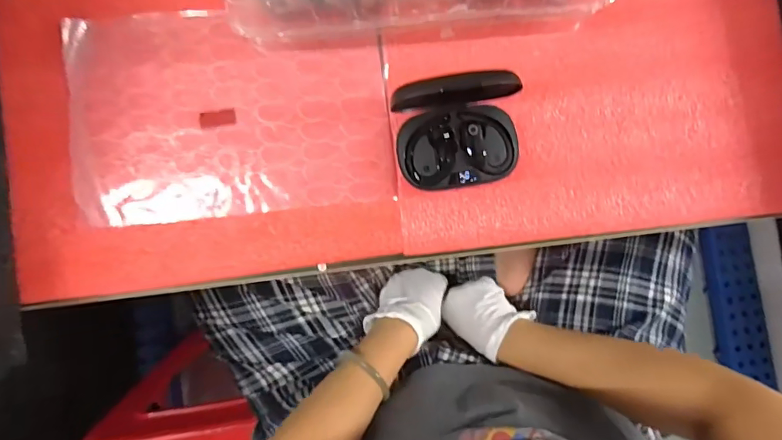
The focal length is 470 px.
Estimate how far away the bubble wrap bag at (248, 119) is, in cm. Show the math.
Endpoints: (69, 125), (386, 101)
True span ≈ 23.8 cm
Span in pixels = sqrt((386 - 69)^2 + (125 - 101)^2) = 318 px
Distance = focal length * true span / span in pixels = 470 * 23.8 / 318 = 35.2 cm
